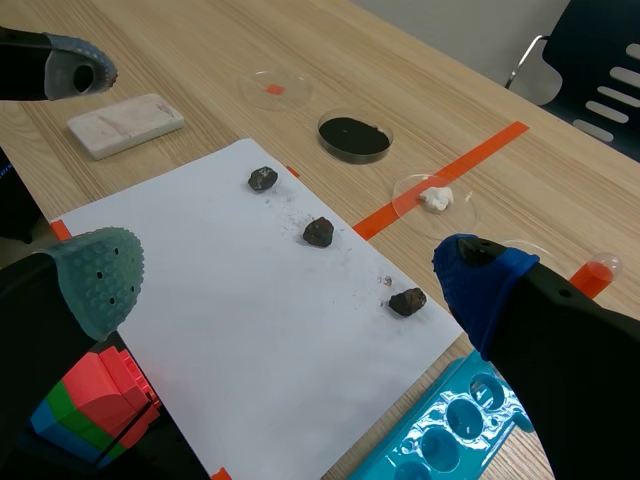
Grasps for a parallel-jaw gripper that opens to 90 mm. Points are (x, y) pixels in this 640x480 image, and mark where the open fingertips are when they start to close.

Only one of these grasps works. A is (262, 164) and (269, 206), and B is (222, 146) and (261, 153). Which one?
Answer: A

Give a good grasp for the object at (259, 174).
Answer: [[228, 182], [296, 184]]

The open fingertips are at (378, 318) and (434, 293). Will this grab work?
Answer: Yes

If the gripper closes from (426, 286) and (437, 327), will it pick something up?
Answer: No

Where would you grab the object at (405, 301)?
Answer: [[403, 286], [410, 328]]

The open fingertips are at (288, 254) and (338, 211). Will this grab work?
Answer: Yes

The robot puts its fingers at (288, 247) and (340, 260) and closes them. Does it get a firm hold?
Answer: No

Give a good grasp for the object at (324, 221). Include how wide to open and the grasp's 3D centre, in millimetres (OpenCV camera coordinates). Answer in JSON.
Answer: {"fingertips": [[292, 229], [343, 238]], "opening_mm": 47, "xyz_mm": [-8, -4, 361]}

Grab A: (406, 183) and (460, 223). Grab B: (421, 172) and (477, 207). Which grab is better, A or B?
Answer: A

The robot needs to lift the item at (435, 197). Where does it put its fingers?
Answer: [[412, 189], [459, 211]]

